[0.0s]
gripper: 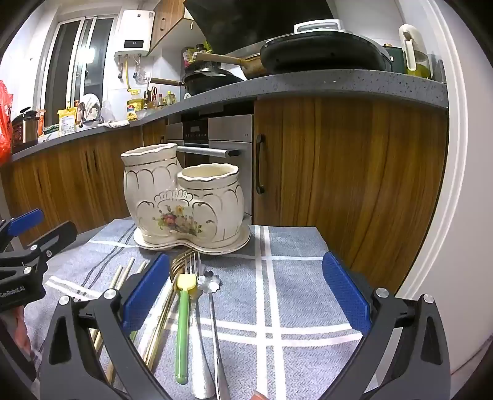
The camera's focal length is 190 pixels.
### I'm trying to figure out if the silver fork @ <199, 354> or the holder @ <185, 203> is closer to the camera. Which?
silver fork

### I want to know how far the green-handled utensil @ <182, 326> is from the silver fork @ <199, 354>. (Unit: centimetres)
3.3

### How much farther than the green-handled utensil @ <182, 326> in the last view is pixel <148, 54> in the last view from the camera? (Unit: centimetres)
110.6

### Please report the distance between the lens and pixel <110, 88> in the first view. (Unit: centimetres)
121.2

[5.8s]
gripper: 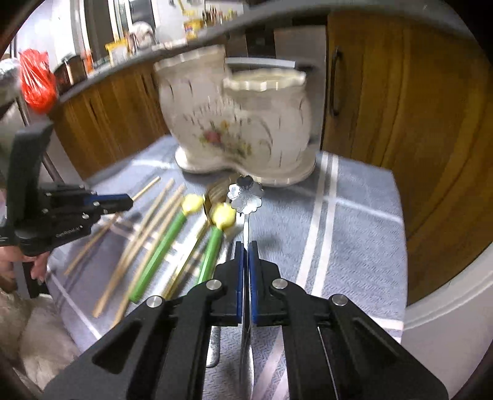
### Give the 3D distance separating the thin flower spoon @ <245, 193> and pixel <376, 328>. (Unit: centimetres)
11.8

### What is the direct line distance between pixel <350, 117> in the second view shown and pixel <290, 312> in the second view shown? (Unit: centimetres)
38.8

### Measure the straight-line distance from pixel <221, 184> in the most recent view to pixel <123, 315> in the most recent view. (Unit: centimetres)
16.8

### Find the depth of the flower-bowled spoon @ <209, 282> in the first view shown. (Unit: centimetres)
21.0

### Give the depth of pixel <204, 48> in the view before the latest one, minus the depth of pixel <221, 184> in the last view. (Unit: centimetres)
91.9

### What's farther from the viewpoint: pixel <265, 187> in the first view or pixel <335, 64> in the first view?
pixel <265, 187> in the first view

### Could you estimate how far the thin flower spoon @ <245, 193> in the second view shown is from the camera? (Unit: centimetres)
13.8

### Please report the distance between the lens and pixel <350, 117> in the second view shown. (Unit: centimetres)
31.7

